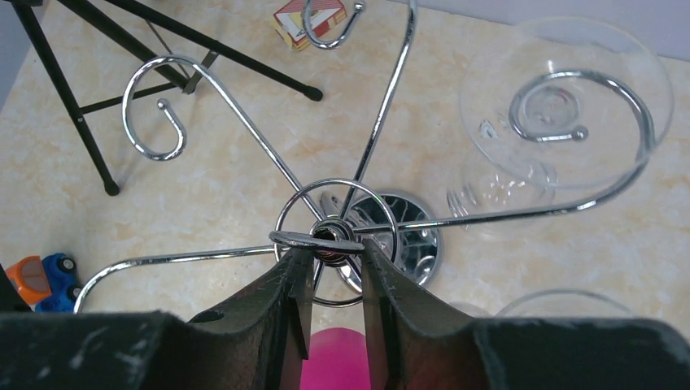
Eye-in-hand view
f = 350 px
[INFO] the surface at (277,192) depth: 50.6 cm
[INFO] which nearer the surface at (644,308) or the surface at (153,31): the surface at (644,308)
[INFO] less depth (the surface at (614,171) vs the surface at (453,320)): the surface at (453,320)
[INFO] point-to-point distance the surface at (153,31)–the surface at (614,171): 71.7 cm
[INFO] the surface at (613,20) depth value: 42.3 cm
